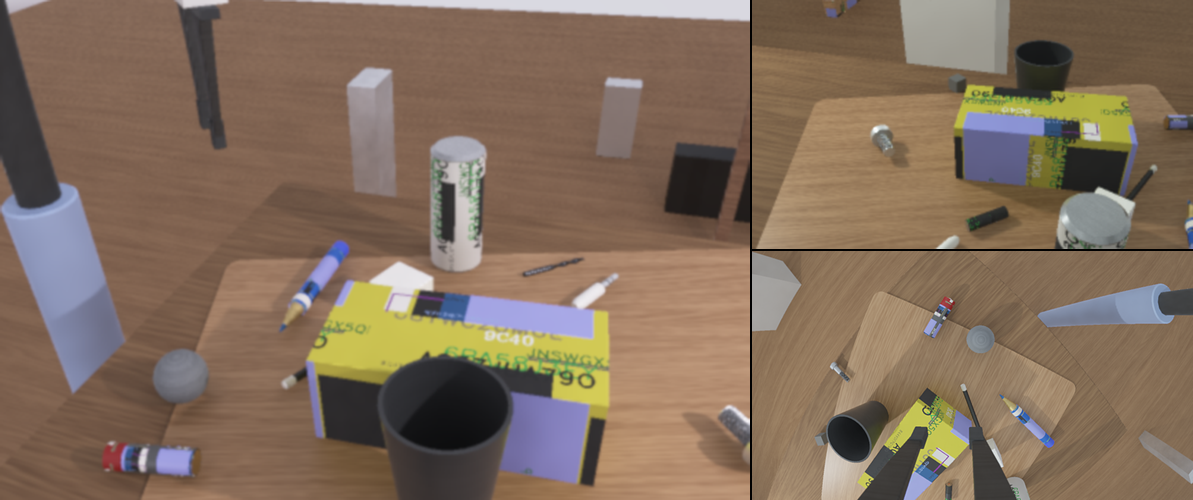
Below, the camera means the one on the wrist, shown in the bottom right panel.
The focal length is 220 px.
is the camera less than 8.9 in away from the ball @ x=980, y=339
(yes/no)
No
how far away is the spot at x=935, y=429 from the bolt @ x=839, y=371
8.7 in
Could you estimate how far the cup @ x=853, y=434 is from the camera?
13.8 in
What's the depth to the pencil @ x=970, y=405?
15.4 in
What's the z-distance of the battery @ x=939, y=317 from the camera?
13.8 in
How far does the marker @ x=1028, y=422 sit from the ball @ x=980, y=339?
6.9 in
